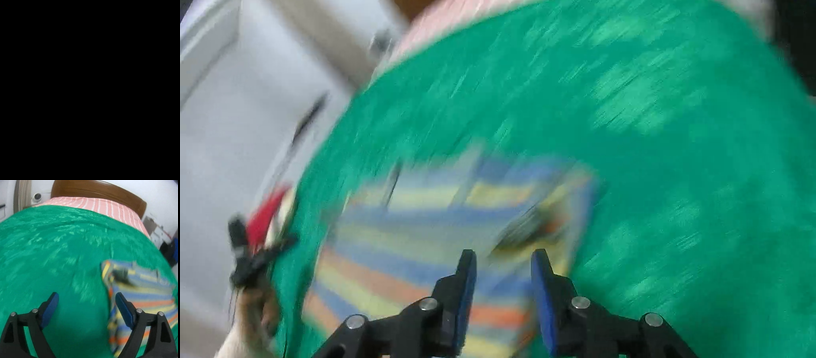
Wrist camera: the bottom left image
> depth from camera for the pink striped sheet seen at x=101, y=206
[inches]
about 37.7 inches
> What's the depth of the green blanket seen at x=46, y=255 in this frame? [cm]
about 20.2 centimetres
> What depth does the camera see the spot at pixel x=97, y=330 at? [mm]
about 122 millimetres
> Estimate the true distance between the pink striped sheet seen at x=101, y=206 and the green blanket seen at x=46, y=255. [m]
about 1.188 metres
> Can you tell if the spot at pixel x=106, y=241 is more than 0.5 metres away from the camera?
no
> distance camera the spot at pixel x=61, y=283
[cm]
about 16.7 centimetres
